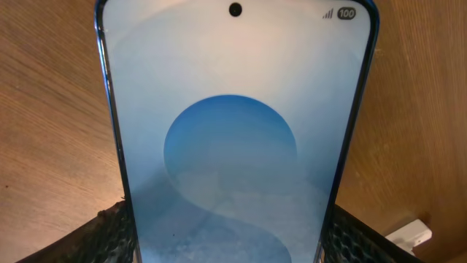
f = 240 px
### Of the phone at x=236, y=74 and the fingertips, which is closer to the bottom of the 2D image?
the fingertips

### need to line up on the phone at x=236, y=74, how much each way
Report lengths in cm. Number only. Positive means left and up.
-0.2, +5.7

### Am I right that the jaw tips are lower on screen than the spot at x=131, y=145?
yes

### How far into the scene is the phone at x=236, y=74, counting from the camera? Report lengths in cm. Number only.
6.8

